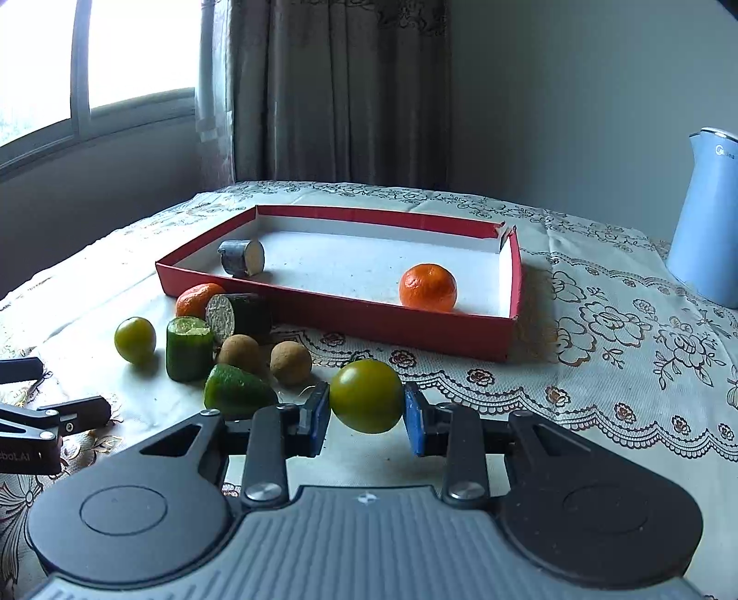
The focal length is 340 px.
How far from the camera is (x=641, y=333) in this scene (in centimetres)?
23.8

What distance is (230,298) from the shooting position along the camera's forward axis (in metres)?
0.216

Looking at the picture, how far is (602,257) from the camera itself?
0.378 m

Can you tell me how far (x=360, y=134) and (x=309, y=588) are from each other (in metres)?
1.099

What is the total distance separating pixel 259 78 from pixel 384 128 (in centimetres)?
48.4

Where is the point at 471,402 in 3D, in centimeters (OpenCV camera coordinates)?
(6.2, 5.6, 19.2)

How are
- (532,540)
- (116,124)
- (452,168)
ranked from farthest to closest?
(452,168) → (116,124) → (532,540)

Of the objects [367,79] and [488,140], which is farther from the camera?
[488,140]

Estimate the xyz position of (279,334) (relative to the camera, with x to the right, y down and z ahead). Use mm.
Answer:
(-64, 21, 251)

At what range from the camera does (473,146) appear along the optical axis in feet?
3.843

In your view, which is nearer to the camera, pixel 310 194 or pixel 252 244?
pixel 252 244

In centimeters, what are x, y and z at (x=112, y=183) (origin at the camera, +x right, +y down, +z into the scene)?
(-71.0, -34.7, 72.9)

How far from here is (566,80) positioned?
800 mm

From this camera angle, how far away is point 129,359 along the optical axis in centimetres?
20.8

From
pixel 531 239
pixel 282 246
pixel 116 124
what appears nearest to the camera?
pixel 282 246

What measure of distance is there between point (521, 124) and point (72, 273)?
129.5 cm

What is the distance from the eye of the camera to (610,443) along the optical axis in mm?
153

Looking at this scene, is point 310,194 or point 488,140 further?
point 488,140

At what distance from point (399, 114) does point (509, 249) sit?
1.014m

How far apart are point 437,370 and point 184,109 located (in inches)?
39.49

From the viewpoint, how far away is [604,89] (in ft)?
2.352

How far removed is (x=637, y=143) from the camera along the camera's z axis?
715 millimetres
